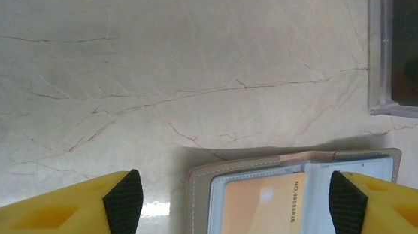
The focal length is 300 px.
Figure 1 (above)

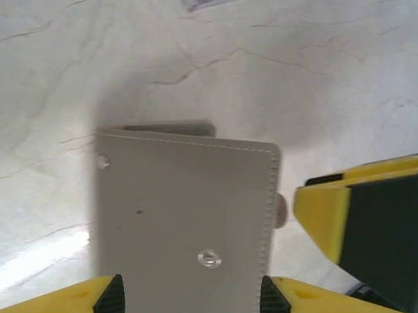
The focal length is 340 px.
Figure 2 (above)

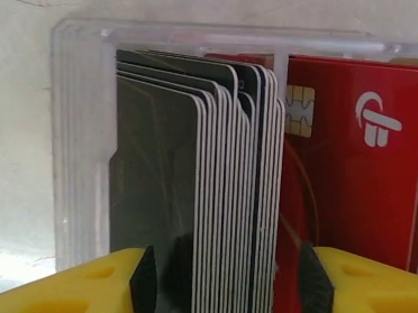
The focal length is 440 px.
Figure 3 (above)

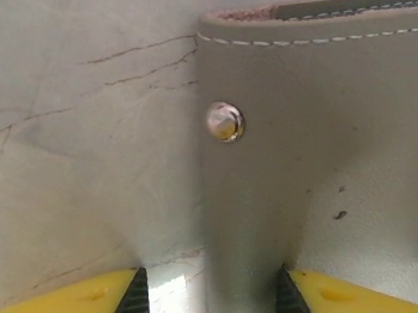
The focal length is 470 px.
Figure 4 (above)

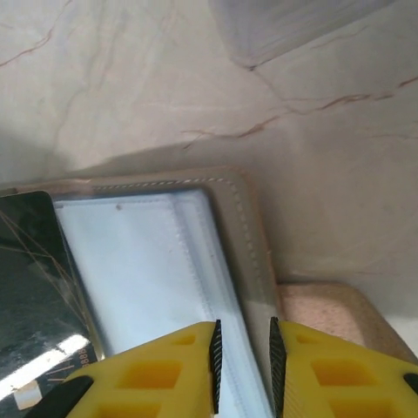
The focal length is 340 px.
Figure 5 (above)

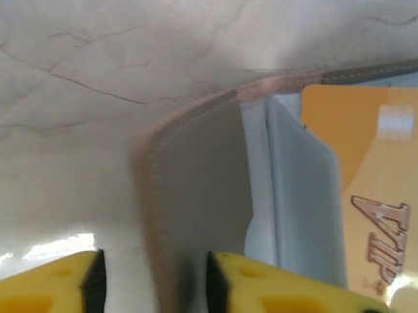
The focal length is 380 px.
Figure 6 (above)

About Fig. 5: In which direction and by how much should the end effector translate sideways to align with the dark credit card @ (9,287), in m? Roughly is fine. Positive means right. -0.08
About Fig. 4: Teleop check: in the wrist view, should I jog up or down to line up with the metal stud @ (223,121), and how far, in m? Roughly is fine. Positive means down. -0.04
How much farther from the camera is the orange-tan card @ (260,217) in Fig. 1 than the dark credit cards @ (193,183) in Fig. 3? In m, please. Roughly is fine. 0.08
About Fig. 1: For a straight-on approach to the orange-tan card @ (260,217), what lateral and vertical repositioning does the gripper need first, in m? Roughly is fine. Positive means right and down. (0.01, 0.07)
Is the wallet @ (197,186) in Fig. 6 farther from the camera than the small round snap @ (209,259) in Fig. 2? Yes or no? No
